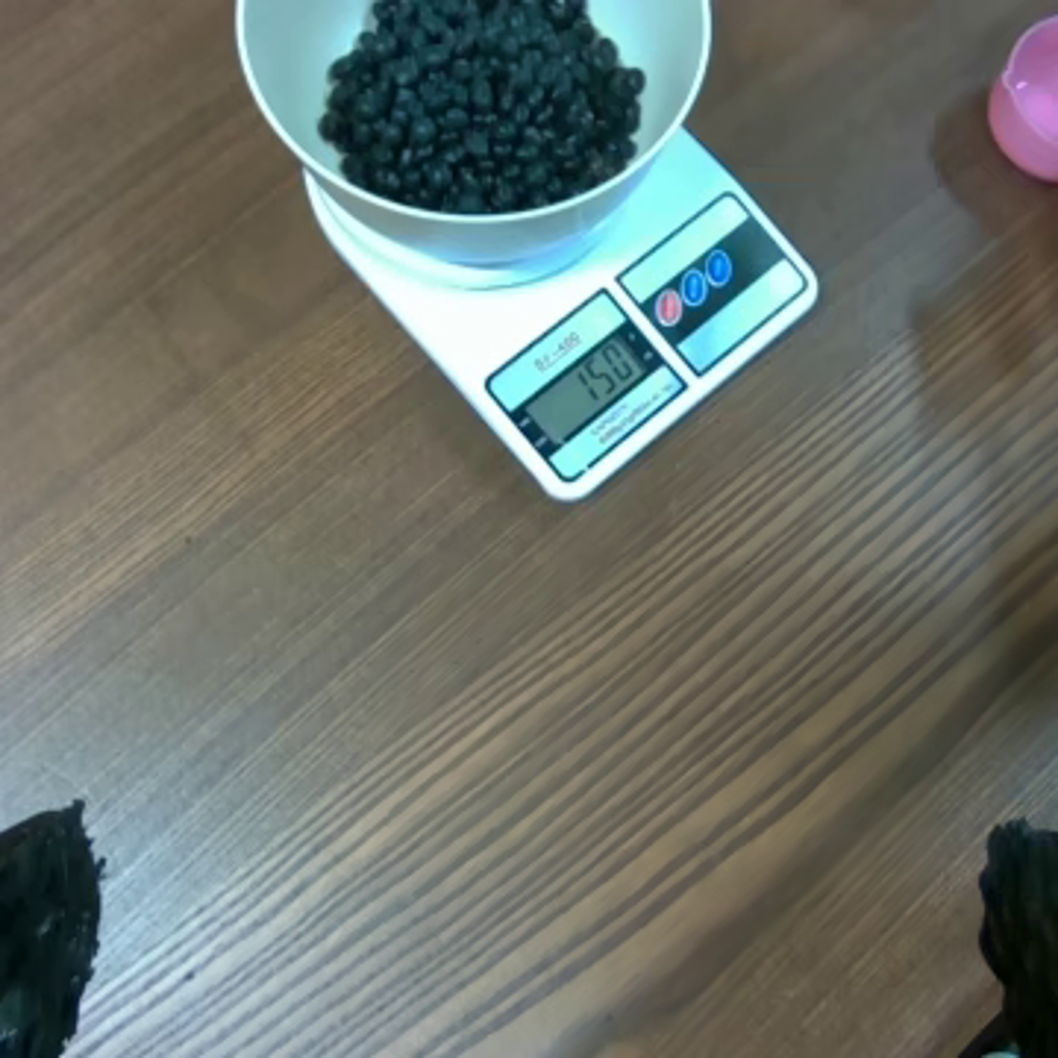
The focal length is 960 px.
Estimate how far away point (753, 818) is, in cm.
38.1
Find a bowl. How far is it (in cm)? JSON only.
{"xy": [312, 42], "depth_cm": 37.4}
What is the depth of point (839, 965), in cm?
37.2
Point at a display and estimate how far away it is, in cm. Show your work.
Location: (606, 371)
Edges: (539, 428), (633, 352)
Size in the image = sqrt((633 - 539)**2 + (428 - 352)**2) = 121 px
Physical size ~ 5.1 cm
Distance = focal length * physical size / size in the image = 960 * 5.1 / 121 = 40.5 cm
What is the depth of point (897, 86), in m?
0.455
